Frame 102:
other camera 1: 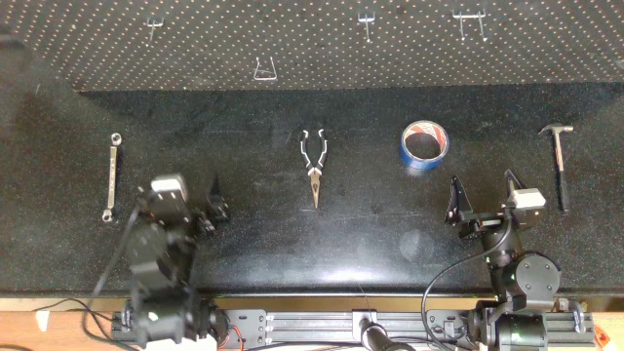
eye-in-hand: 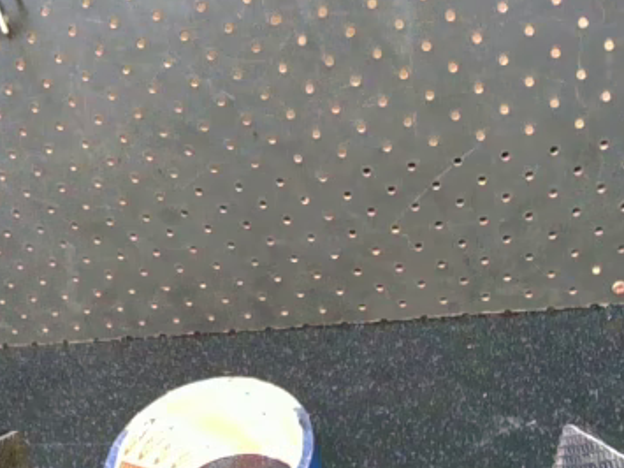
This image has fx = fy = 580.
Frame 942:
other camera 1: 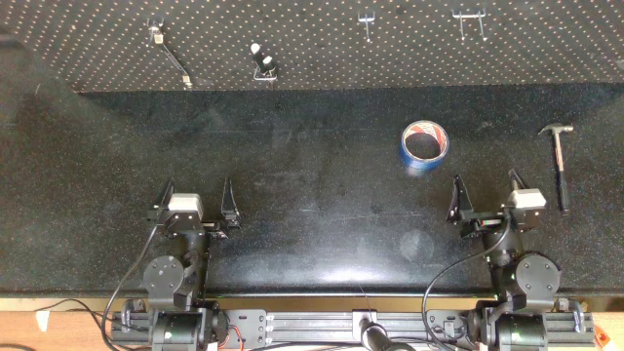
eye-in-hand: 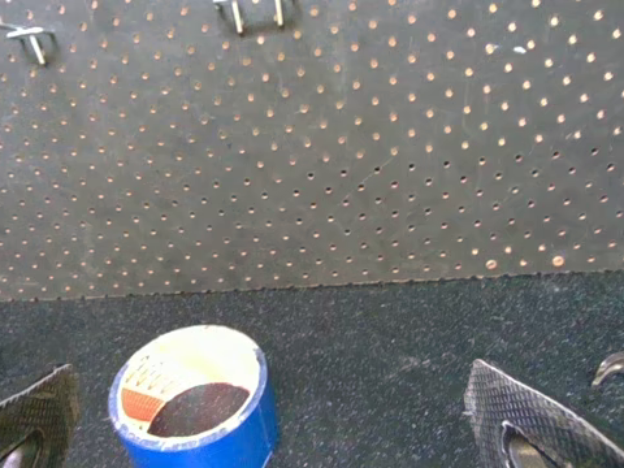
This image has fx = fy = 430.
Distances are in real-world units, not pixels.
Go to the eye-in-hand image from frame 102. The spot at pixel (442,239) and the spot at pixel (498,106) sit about 82 mm from each other.
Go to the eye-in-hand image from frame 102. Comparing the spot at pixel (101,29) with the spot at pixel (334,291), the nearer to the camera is the spot at pixel (101,29).
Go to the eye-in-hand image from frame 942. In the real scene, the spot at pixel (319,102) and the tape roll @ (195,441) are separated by 234 mm, point to point.
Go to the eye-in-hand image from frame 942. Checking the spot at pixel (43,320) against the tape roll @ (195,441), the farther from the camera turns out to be the spot at pixel (43,320).
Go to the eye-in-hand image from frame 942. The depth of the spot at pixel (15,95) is 315 mm.
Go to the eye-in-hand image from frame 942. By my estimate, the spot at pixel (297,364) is 304 mm from the camera.
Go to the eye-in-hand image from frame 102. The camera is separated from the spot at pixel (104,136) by 345 mm.
